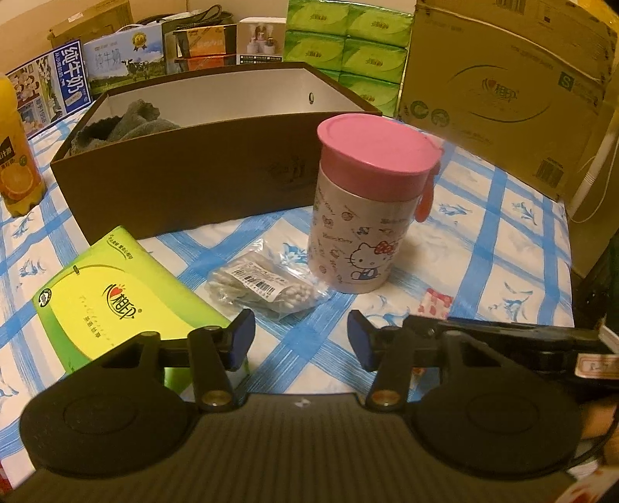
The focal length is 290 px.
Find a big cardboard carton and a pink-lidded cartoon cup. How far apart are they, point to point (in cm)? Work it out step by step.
Big cardboard carton: pixel (503, 89), depth ≈ 37.2 cm
Pink-lidded cartoon cup: pixel (368, 209), depth ≈ 19.5 cm
Offset in the image plane ≈ 41.5 cm
Depth offset = 37.2 − 19.5 = 17.7 cm
Straight-line distance = √(offset in the image plane² + depth offset²) = √(41.5² + 17.7²) = 45.1 cm
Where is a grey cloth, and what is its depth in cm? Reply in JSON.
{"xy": [128, 124], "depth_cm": 29.5}
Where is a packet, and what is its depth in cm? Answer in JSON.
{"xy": [435, 302], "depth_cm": 25.5}
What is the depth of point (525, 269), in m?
0.292
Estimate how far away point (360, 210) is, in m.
0.197
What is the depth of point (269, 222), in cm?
31.6
